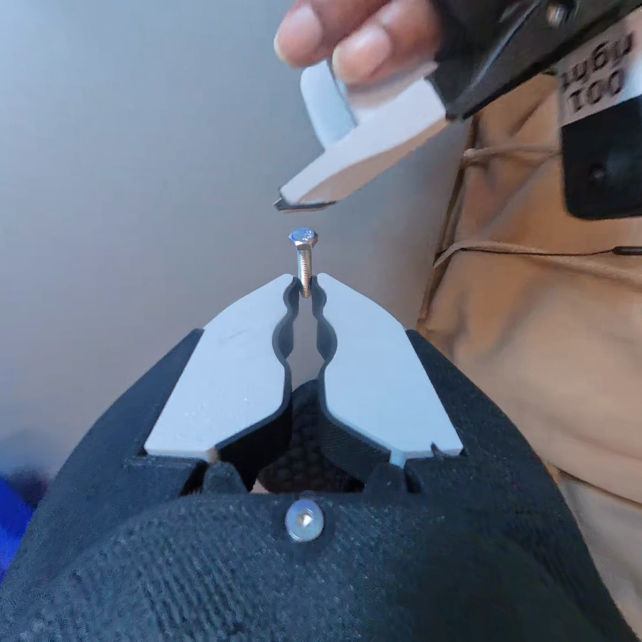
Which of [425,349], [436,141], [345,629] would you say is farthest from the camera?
[436,141]

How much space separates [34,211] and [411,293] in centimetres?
31.0

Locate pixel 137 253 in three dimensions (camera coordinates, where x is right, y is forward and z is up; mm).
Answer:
(-125, 210, 47)

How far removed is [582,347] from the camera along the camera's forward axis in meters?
0.260

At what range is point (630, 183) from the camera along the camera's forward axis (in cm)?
14.0

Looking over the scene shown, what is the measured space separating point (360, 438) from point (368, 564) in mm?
23

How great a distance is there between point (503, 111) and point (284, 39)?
0.973 feet

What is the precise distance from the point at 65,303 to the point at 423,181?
305 millimetres

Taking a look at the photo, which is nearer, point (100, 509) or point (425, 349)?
point (100, 509)

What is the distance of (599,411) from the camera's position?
0.865ft

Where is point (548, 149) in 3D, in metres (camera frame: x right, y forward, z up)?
(0.177, 0.252, 0.136)

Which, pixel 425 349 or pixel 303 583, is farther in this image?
pixel 425 349

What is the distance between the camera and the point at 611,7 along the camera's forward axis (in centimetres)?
8.8

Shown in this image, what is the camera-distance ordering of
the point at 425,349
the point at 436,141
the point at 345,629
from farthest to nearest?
1. the point at 436,141
2. the point at 425,349
3. the point at 345,629

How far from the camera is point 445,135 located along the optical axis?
0.294 metres

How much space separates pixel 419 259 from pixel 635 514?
265 mm

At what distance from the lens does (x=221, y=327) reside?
9.5 centimetres

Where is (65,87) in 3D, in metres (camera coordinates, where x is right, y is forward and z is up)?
(-0.144, 0.165, 0.132)

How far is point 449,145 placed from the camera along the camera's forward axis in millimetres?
299

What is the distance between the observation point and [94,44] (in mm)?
164

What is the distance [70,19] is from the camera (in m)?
0.156

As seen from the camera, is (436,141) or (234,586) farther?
(436,141)

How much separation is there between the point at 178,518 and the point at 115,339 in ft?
0.693
